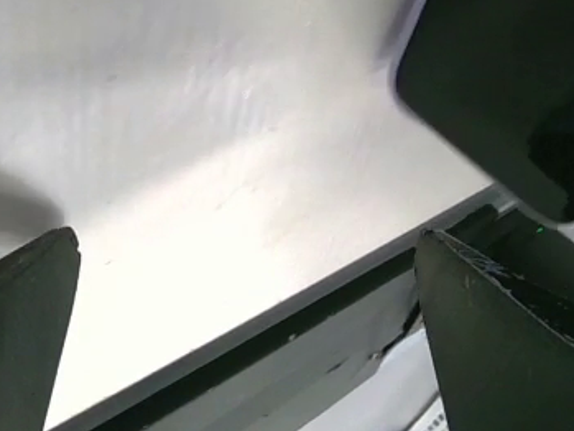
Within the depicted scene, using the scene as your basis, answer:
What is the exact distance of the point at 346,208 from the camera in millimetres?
246

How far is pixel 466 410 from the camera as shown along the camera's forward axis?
0.119m

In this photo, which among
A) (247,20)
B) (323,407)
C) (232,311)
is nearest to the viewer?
(247,20)

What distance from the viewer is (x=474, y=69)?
6.54 inches

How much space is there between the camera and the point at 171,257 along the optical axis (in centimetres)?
18.5

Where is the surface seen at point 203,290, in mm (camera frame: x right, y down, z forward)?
(-28, 24, 212)

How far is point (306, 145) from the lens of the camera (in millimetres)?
196

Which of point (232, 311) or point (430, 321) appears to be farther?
point (232, 311)

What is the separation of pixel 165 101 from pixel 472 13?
0.082 metres

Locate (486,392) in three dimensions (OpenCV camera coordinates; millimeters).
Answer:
(32, 29, 109)

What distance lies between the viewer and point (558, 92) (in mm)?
152

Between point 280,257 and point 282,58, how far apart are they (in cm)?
9.5

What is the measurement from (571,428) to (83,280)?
0.393ft

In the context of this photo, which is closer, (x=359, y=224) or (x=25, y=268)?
(x=25, y=268)

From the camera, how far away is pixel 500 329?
4.00 inches

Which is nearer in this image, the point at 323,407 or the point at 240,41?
the point at 240,41

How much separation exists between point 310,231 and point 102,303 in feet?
0.285

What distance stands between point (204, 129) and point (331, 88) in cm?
4.5

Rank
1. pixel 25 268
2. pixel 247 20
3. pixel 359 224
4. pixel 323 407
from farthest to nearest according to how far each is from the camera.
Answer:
pixel 323 407 → pixel 359 224 → pixel 247 20 → pixel 25 268

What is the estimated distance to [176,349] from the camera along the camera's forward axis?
229 millimetres

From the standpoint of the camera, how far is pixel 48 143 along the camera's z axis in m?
0.125

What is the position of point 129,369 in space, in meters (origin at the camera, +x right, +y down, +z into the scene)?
(-0.052, 0.051, 0.215)

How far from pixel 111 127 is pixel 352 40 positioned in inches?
2.93
